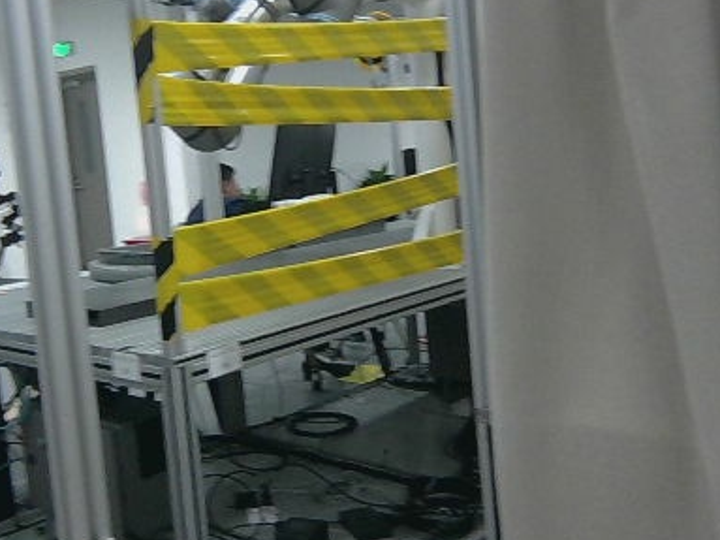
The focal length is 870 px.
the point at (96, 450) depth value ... 740 mm
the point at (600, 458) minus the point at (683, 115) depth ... 102 mm
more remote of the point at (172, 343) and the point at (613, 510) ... The point at (172, 343)
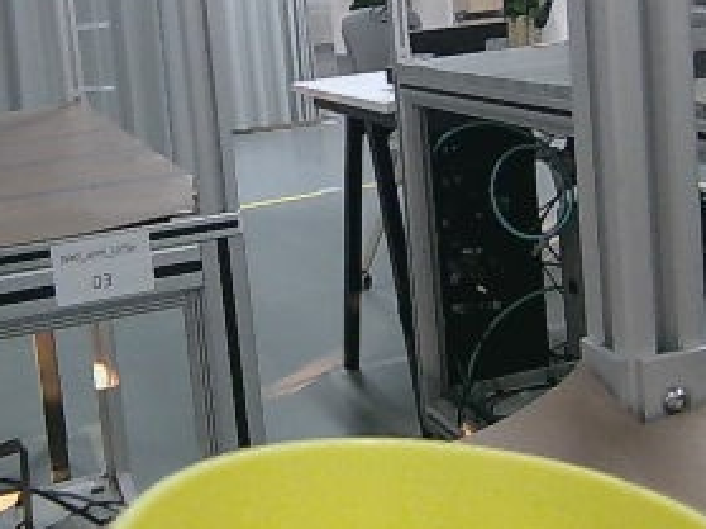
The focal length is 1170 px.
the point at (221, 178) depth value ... 1062 mm
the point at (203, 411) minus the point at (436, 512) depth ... 972 mm
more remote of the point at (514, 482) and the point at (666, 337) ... The point at (666, 337)
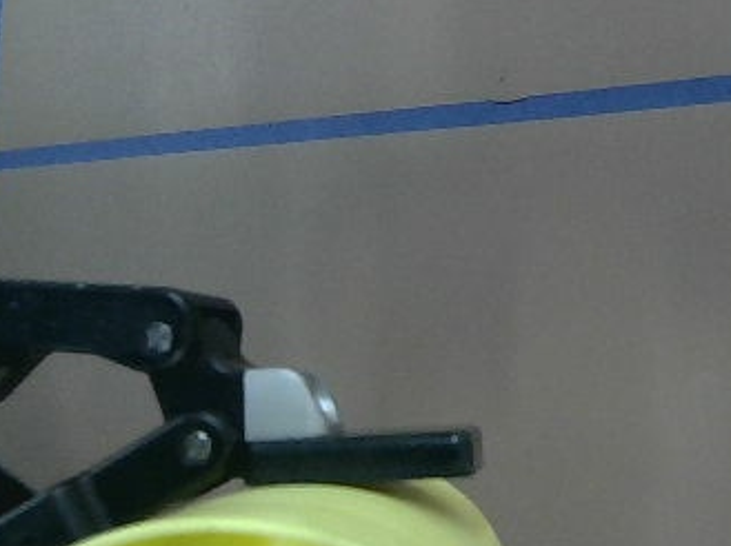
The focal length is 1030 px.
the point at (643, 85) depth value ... 371 mm
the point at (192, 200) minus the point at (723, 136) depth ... 128 mm
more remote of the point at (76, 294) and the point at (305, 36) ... The point at (305, 36)
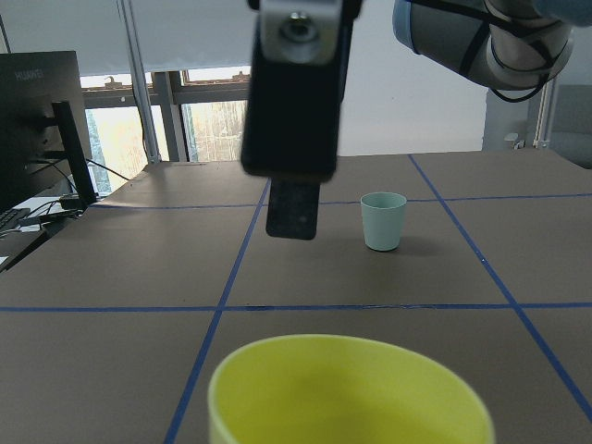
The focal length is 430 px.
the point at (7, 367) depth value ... 512 mm
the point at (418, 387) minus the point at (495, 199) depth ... -787 mm
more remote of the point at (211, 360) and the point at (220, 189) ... The point at (220, 189)
